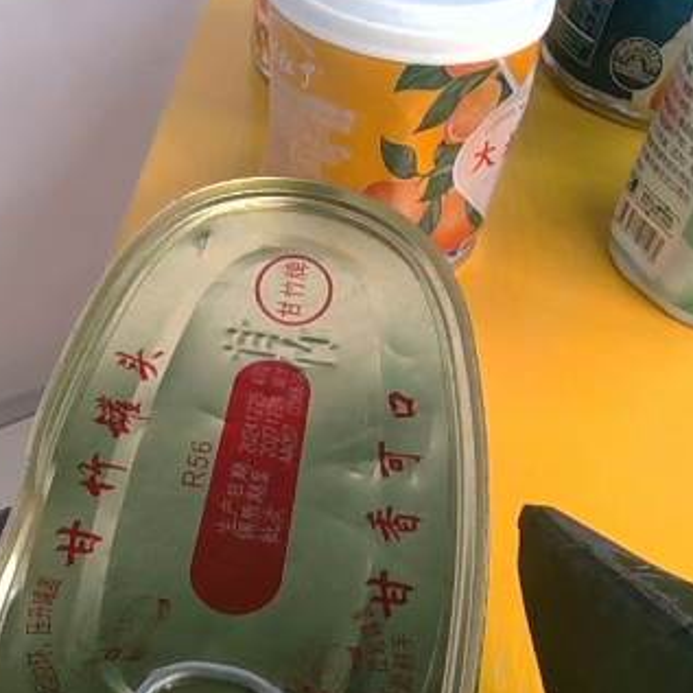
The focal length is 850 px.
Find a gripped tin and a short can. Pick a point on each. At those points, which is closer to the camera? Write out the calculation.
Gripped tin: at (219, 680), depth ≈ 11.5 cm
Short can: at (407, 3), depth ≈ 17.3 cm
Compare the depths: 11.5 < 17.3
Answer: gripped tin
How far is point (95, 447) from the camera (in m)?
0.137
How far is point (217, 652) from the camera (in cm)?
11.8
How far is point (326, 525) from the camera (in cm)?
13.2
